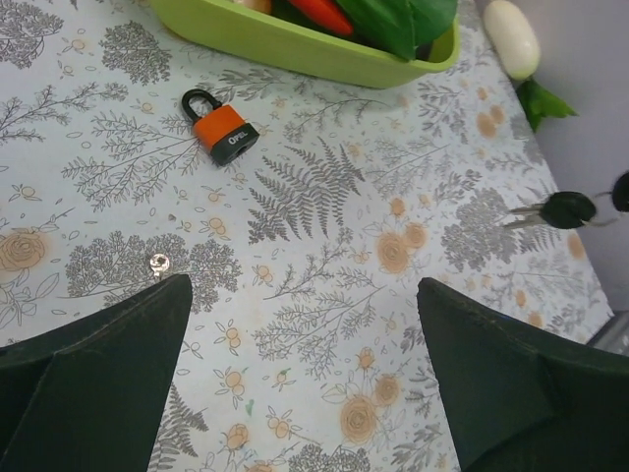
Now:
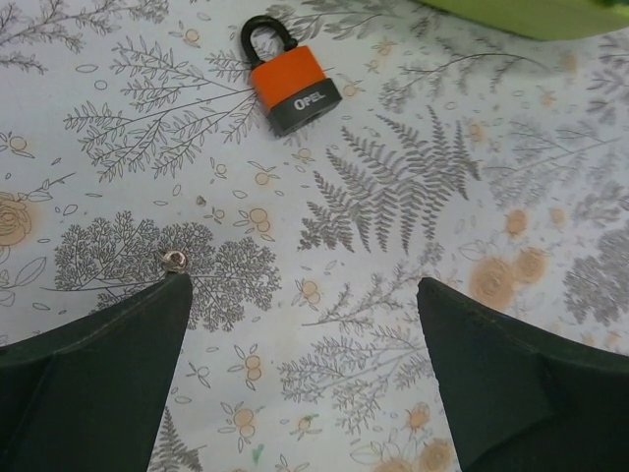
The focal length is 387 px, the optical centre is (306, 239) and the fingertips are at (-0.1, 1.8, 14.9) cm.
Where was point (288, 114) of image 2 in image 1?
[225, 148]
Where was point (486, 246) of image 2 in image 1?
[381, 225]
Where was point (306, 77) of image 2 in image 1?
[232, 123]
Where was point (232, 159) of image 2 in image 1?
[189, 186]
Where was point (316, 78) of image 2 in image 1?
[240, 123]
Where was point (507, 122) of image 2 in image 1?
[373, 141]
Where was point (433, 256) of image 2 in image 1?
[347, 237]
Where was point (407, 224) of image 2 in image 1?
[322, 217]
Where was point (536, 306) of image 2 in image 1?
[427, 263]
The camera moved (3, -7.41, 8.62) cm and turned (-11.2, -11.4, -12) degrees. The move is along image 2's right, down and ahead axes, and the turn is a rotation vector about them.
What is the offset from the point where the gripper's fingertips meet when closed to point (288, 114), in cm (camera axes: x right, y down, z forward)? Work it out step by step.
In image 1: (225, 148)
Lens distortion: small
Without the rotation = (225, 148) rotated by (11.2, 11.4, 12) degrees = (330, 58)
Disparity in y = 58 − 114 = -56 px
Pixels from centre = 58 − 239 = -181 px
Depth = (focal length × move down − pixels from centre × move ahead) ÷ disparity = (387 × (-7.41) − (-181) × 8.62) ÷ (-56) = (-2867.67 − (-1560.22)) ÷ (-56) = -1307.45 ÷ (-56) = 23.3 cm
Right of the camera = (x − centre x) × depth ÷ focal length = (288 − 306) × 23.3 ÷ 387 = -1.1 cm
Down from the camera = (y − centre y) × depth ÷ focal length = (114 − 239) × 23.3 ÷ 387 = -7.5 cm
From the fingertips = (right, down, depth) − fingertips = (-1.1, -7.5, 23.3) − (-0.1, 1.8, 14.9) = (-1.0, -9.3, 8.4) cm
If I closed now, would that point be between the fingertips? no
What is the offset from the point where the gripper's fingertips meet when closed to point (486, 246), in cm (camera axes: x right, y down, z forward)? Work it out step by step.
In image 1: (381, 225)
Lens distortion: small
Without the rotation = (381, 225) rotated by (11.2, 11.4, 12) degrees = (478, 171)
Disparity in y = 171 − 246 = -75 px
Pixels from centre = 171 − 239 = -68 px
Depth = (focal length × move down − pixels from centre × move ahead) ÷ disparity = (387 × (-7.41) − (-68) × 8.62) ÷ (-75) = (-2867.67 − (-586.16)) ÷ (-75) = -2281.51 ÷ (-75) = 30.4 cm
Right of the camera = (x − centre x) × depth ÷ focal length = (486 − 306) × 30.4 ÷ 387 = 14.1 cm
Down from the camera = (y − centre y) × depth ÷ focal length = (246 − 239) × 30.4 ÷ 387 = 0.5 cm
From the fingertips = (right, down, depth) − fingertips = (14.1, 0.5, 30.4) − (-0.1, 1.8, 14.9) = (14.2, -1.3, 15.5) cm
If I closed now, would that point be between the fingertips? no
